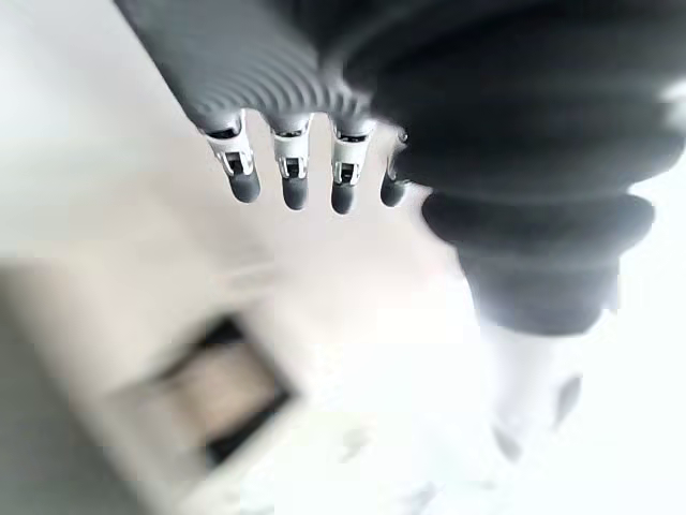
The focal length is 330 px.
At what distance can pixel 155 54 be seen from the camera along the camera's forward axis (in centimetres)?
6.2

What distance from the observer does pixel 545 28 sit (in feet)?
0.134

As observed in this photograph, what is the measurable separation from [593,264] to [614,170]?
2.3 centimetres

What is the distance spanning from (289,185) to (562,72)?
15.8 cm

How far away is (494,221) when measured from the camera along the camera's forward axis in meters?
0.083

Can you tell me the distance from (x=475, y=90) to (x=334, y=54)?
0.023 m

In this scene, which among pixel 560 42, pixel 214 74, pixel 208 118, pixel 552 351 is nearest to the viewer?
pixel 560 42

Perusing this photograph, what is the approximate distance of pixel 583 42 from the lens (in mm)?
41

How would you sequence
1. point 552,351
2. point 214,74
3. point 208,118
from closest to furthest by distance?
1. point 214,74
2. point 208,118
3. point 552,351

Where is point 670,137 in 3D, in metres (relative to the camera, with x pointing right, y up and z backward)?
(0.044, 0.019, -0.045)

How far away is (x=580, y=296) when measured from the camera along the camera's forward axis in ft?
0.266

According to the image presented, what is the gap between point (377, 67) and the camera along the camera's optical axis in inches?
2.09

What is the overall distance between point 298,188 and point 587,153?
6.37 inches

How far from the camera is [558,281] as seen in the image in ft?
0.254

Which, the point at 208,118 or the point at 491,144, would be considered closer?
the point at 491,144

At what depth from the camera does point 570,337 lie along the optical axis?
0.101 m

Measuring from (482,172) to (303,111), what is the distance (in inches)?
1.64

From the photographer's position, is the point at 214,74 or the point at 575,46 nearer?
the point at 575,46

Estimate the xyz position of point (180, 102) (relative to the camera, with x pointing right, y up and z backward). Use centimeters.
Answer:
(-3.9, 4.0, -7.7)

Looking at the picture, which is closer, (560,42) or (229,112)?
(560,42)

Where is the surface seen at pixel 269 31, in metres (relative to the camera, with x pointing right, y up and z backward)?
(-0.013, 0.039, -0.053)

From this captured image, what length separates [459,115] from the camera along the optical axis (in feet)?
0.173
